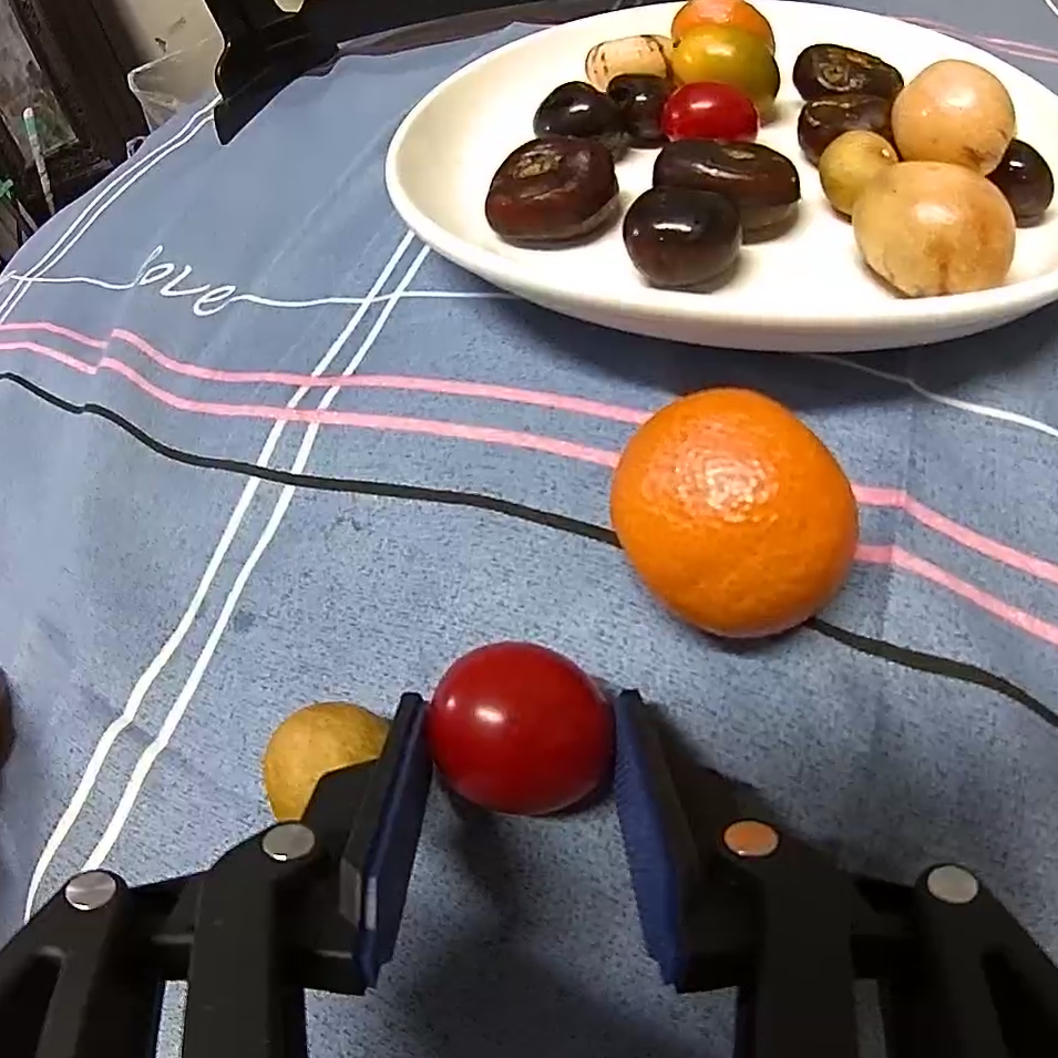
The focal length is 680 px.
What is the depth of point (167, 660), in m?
0.160
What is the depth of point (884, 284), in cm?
15.6
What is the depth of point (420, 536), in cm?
15.9
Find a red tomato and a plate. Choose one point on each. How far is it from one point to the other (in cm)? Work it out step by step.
Red tomato: at (521, 742), depth ≈ 10.4 cm
Plate: at (753, 316), depth ≈ 12.5 cm
Offset across the image ≈ 8.9 cm
Depth offset = 12.5 - 10.4 = 2.1 cm
Total distance = √(offset across the image² + depth offset²) = √(8.9² + 2.1²) = 9.1 cm
